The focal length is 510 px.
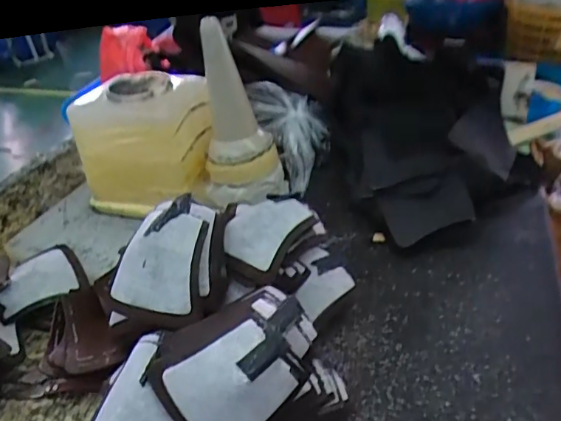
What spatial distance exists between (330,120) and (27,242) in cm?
36.1

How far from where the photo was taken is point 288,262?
15.11 inches

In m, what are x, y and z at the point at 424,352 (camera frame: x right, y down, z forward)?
(0.106, 0.105, 0.374)

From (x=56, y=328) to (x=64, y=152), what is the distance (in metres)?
0.258

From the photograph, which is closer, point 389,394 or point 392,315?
point 389,394

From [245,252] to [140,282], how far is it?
0.076m

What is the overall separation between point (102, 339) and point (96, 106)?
22.8cm

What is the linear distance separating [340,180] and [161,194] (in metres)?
0.191

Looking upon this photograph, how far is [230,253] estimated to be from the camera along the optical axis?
1.229 ft

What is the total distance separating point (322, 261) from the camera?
403 millimetres

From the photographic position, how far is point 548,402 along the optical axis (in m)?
0.336

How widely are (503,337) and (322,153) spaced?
0.965 ft

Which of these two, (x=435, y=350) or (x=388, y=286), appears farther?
(x=388, y=286)

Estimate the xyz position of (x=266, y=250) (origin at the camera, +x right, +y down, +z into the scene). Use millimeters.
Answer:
(-10, 28, 360)

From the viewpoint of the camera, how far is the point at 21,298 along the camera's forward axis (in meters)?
0.443

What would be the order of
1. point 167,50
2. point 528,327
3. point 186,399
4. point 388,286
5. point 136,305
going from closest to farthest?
point 186,399, point 136,305, point 528,327, point 388,286, point 167,50

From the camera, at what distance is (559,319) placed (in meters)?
0.402

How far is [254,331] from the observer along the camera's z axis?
11.27 inches

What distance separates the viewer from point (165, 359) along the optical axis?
30.4 cm

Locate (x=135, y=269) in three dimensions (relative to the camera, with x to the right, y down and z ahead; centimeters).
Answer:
(-9.9, 4.0, 34.4)

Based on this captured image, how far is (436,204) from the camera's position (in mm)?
494

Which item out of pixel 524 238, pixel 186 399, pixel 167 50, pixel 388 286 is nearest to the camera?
pixel 186 399

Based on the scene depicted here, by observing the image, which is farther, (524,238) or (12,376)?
(524,238)
